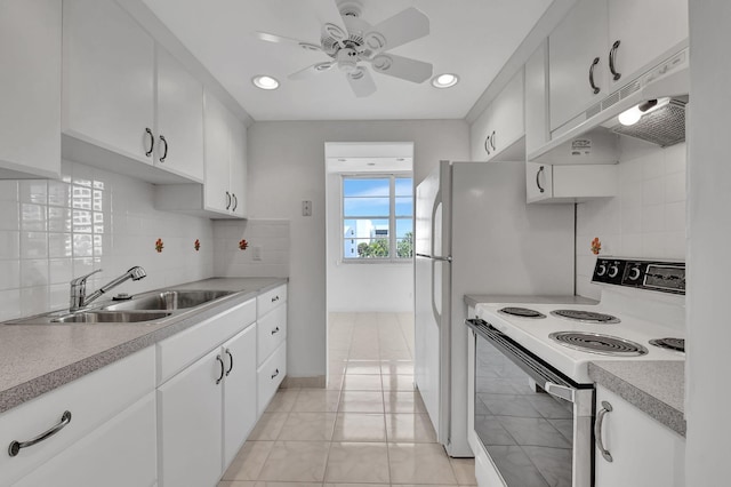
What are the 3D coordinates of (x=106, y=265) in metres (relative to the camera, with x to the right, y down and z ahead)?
(-1.28, 0.11, 1.71)

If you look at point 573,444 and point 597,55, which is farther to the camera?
point 597,55

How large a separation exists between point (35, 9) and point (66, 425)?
45.9 inches

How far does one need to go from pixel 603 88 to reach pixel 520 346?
3.32 feet

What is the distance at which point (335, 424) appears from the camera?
2.25 metres

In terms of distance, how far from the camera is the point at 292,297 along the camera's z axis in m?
2.89

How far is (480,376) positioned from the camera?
5.09ft

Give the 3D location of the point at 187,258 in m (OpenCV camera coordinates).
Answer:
(-1.27, 0.11, 2.48)

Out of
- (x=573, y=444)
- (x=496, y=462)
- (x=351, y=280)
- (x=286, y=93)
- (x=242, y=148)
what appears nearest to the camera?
(x=573, y=444)

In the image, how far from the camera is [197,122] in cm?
204

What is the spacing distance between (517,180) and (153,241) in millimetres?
2149

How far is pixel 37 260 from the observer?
52.7 inches

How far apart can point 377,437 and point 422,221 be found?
1409 millimetres

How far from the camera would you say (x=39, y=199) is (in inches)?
53.4

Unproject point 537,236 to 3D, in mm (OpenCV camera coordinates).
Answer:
(937, -40, 1887)

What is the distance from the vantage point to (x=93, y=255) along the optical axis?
5.32ft

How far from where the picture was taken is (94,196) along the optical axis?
1.64 meters

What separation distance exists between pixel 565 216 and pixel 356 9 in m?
1.48

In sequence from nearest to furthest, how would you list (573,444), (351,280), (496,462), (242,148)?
(573,444)
(496,462)
(242,148)
(351,280)

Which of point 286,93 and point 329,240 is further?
point 329,240

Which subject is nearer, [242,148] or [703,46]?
[703,46]

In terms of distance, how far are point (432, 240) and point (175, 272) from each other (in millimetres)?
1705

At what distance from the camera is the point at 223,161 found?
7.91 feet
